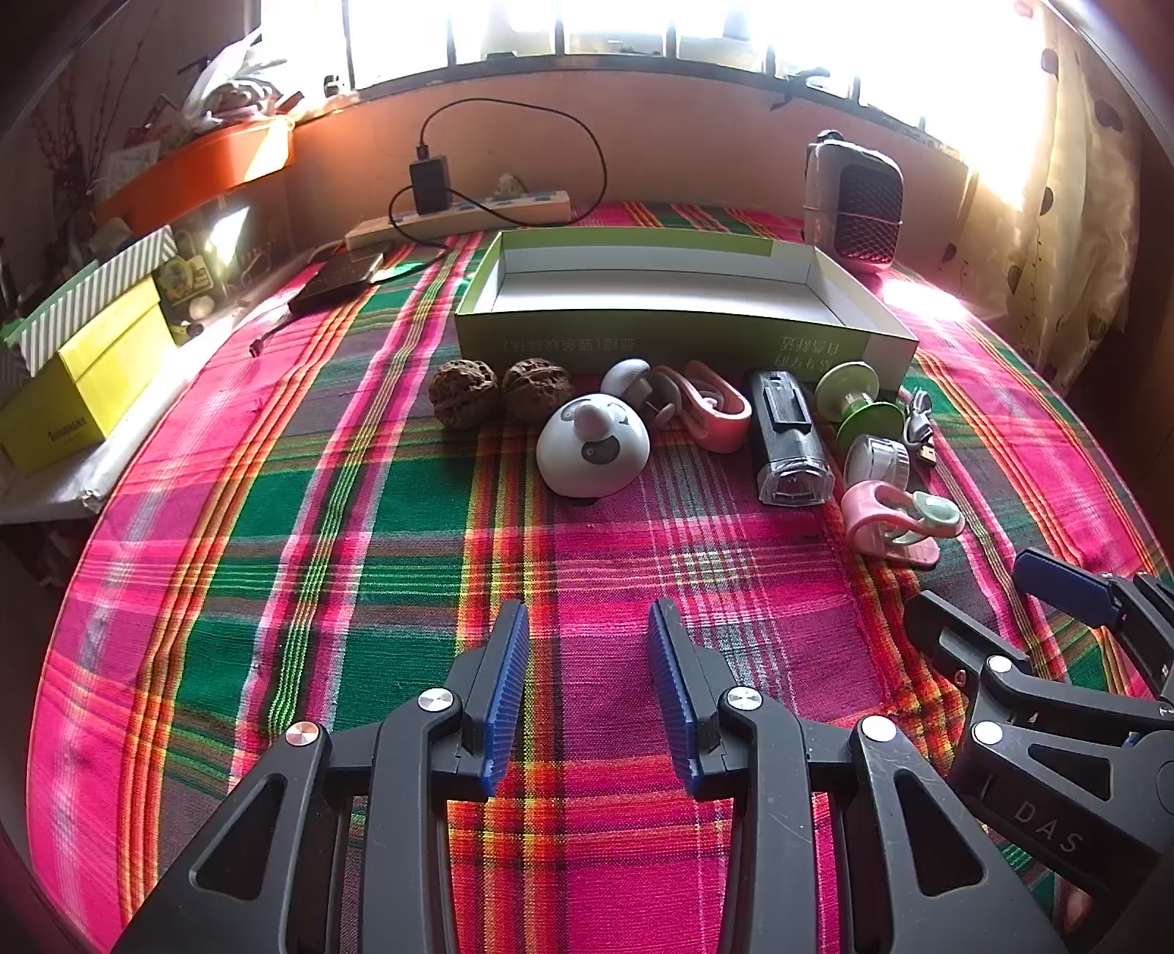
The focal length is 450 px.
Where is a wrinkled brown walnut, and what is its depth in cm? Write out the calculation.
Position in the image: (462, 389)
Opposite edges: (453, 360), (475, 426)
Span in pixels = √((475 - 453)² + (426 - 360)²) = 70 px
Actual span ≈ 2.8 cm
Distance = focal length · actual span / span in pixels = 450 · 2.8 / 70 = 18.0 cm
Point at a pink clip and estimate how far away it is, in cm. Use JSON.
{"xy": [715, 412], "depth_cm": 16.4}
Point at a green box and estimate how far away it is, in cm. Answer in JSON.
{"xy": [670, 282], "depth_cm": 29.0}
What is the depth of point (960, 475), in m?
0.167
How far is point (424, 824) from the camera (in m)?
0.048
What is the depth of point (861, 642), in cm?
11.9
